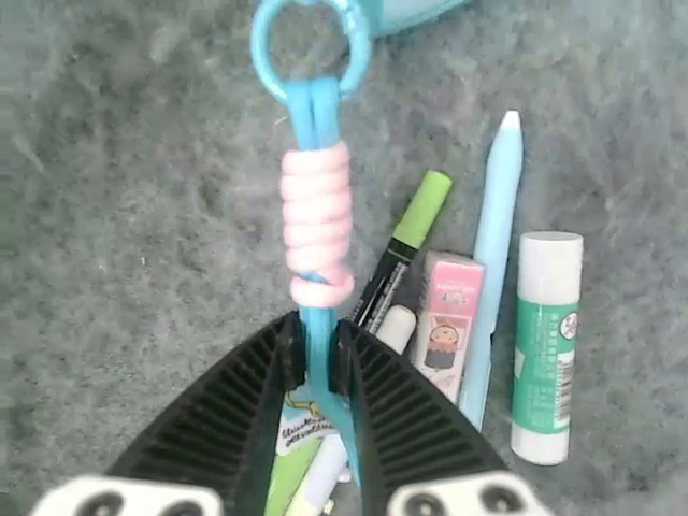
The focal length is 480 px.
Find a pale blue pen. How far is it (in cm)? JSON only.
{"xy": [490, 270], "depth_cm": 16.4}
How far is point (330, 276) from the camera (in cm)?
12.1
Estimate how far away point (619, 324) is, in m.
0.183
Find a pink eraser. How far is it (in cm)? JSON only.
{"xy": [446, 321], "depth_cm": 16.0}
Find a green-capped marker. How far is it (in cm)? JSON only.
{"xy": [404, 246], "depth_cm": 16.1}
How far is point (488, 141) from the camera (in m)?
0.164
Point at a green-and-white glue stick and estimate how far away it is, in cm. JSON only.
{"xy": [546, 345], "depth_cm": 16.5}
